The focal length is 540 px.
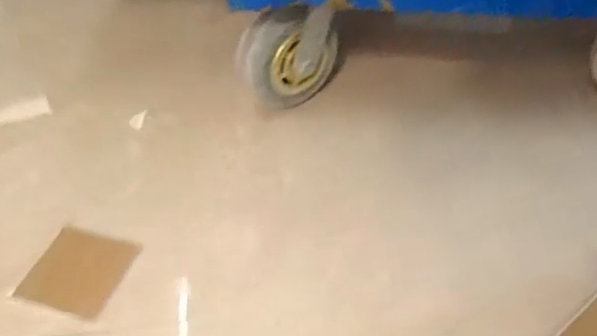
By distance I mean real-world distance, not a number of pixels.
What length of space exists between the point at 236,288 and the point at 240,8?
293 millimetres

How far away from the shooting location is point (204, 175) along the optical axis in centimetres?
65.3

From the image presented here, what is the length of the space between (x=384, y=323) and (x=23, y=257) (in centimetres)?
38.2

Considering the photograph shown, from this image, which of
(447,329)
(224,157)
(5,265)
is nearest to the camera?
(447,329)

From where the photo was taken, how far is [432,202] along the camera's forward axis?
0.667 meters

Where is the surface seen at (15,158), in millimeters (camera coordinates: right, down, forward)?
(-347, -12, 685)

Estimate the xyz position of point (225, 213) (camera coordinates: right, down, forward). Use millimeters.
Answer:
(-81, 51, 611)

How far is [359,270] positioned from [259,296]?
11.1 centimetres

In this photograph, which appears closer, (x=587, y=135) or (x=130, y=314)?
(x=130, y=314)

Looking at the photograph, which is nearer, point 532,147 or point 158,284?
point 158,284

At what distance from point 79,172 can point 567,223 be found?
599 millimetres

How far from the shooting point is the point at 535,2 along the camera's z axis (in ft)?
1.815

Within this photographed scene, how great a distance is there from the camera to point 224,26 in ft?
3.207

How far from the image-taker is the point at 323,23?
2.077 feet

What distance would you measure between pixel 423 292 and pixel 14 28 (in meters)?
1.137

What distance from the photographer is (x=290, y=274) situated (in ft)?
1.831

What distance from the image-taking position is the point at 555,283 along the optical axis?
1.806 ft

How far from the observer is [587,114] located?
725 mm

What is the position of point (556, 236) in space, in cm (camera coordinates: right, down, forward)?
(30.6, 8.1, 62.4)

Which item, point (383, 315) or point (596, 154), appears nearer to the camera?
point (383, 315)

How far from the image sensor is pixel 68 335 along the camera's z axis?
51.6 centimetres

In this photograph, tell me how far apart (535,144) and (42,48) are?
110.7 centimetres

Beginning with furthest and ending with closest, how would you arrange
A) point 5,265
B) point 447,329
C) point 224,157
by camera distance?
point 224,157 > point 5,265 > point 447,329
